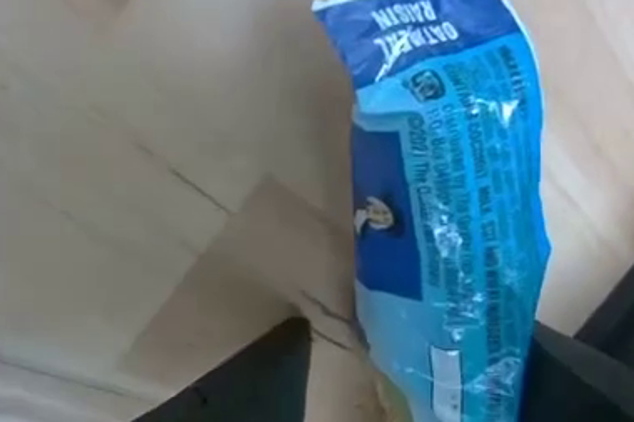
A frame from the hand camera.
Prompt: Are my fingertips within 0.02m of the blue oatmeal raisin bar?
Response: No

